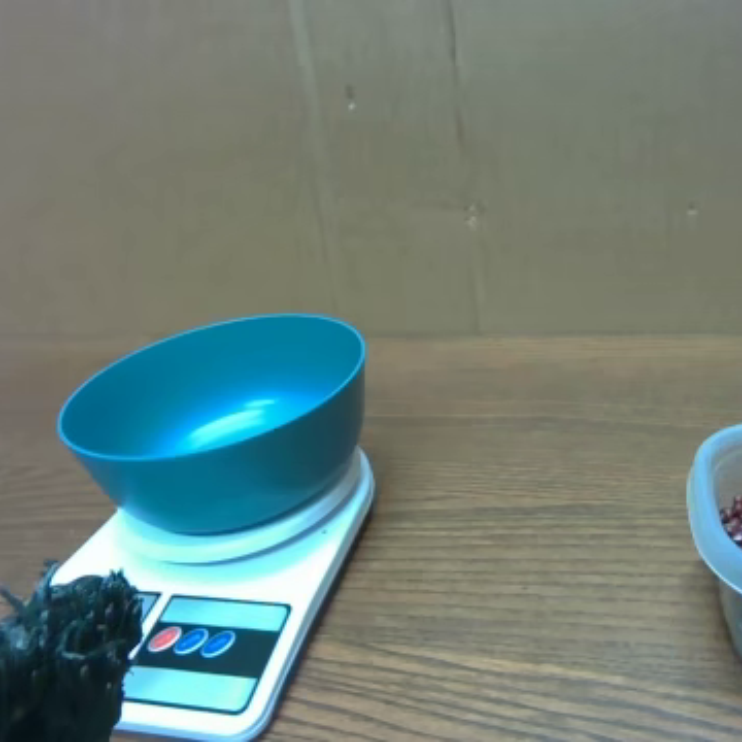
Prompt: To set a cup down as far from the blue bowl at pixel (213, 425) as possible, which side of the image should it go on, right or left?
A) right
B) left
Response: A

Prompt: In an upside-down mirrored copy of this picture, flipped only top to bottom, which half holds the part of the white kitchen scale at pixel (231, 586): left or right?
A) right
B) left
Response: B

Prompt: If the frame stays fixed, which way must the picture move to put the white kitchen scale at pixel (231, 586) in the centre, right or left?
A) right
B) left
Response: A

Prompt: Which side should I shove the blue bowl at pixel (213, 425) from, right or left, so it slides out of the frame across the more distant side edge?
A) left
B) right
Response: A

